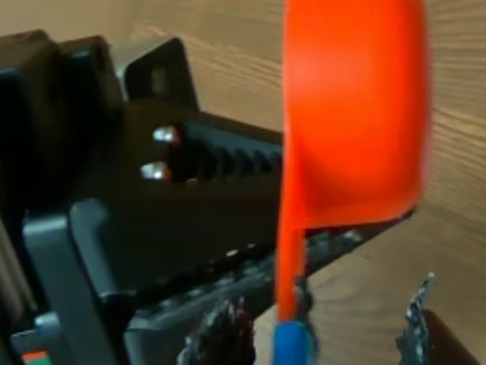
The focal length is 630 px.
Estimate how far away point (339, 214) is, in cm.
12.7
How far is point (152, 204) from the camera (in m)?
0.129
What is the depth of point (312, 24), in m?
0.121
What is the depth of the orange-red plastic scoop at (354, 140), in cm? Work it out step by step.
Actual size ~ 2.9 cm
Opposite edges: (284, 138), (427, 143)
Size in pixels = sqrt((427 - 284)**2 + (143 - 138)**2) = 143 px
Distance from the camera = focal length * actual size / size in pixels = 630 * 2.9 / 143 = 12.8 cm
